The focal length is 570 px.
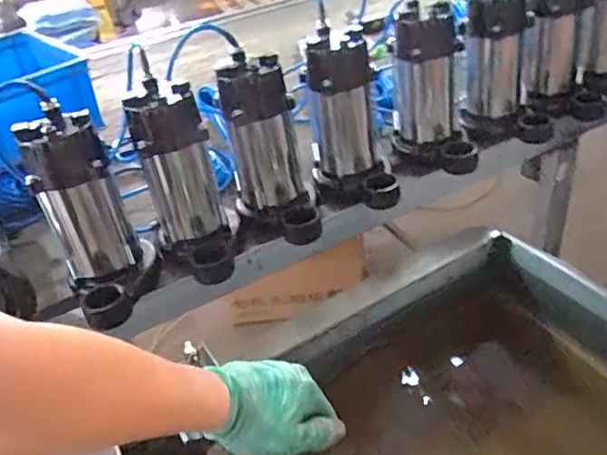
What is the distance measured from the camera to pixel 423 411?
0.75 m

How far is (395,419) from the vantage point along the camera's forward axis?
2.447ft

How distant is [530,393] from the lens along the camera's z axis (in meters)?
0.72

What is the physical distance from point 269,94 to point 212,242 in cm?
21.5

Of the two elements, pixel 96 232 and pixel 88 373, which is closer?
pixel 88 373

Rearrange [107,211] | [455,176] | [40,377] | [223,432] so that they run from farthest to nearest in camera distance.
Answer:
[455,176], [107,211], [223,432], [40,377]

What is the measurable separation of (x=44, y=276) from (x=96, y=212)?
170 millimetres

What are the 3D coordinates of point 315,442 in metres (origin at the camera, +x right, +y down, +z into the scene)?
(0.010, 0.187, 0.491)

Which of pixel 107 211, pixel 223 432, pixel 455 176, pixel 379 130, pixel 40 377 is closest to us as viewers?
pixel 40 377

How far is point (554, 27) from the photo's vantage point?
0.95 meters

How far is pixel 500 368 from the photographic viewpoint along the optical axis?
74.1 centimetres

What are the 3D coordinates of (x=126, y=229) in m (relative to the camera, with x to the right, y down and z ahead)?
(-0.239, 0.003, 0.763)

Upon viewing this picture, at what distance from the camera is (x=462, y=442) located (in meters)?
0.73

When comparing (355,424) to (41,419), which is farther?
(355,424)

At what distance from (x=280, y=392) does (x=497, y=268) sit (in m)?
0.39

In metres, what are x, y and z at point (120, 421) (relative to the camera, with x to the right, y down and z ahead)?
(-0.120, 0.127, 0.370)

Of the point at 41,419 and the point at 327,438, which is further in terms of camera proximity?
the point at 327,438

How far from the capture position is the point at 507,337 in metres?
0.74

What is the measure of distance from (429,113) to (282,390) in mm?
588

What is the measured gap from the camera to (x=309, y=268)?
1759mm

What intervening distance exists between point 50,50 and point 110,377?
1025mm

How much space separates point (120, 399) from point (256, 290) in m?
1.41

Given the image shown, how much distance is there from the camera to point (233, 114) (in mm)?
744
